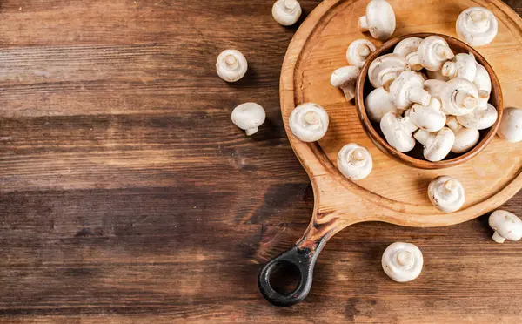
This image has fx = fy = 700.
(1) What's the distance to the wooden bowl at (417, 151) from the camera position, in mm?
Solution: 702 mm
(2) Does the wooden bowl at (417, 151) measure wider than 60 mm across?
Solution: yes
